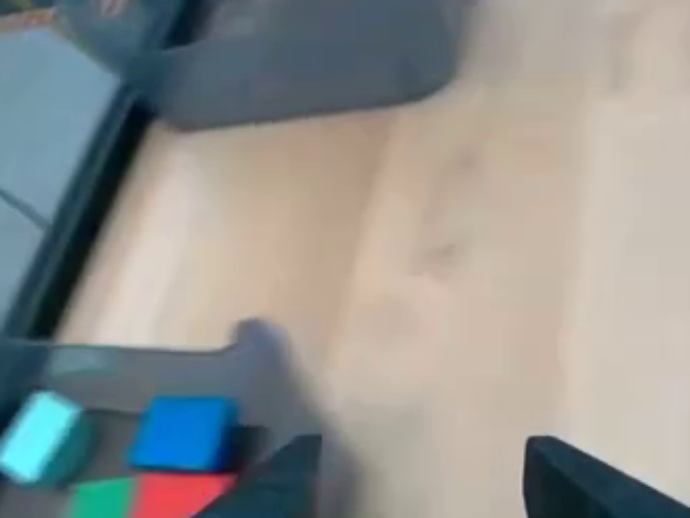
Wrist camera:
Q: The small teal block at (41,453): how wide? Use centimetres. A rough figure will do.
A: 3 cm
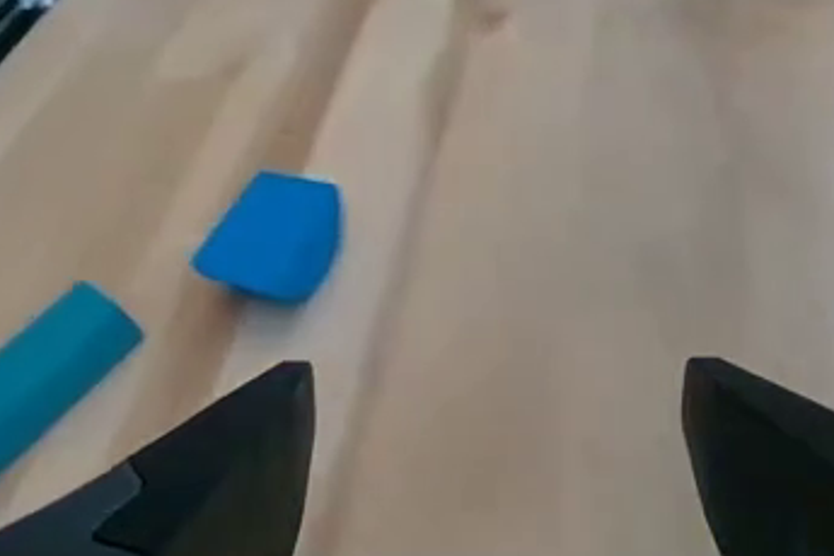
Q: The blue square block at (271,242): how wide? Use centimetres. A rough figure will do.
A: 3 cm
